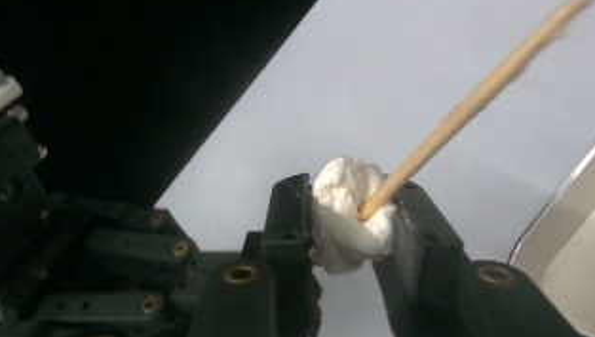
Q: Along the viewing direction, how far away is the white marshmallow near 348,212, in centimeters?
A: around 9.6 centimeters
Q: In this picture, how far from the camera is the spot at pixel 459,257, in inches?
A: around 2.9 inches
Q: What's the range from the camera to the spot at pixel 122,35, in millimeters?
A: around 663 millimeters
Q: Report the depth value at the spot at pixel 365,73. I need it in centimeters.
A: around 31.5 centimeters
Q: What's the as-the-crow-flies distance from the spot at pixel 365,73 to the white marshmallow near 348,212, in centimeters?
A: around 23.8 centimeters
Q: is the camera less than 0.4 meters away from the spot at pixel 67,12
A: no
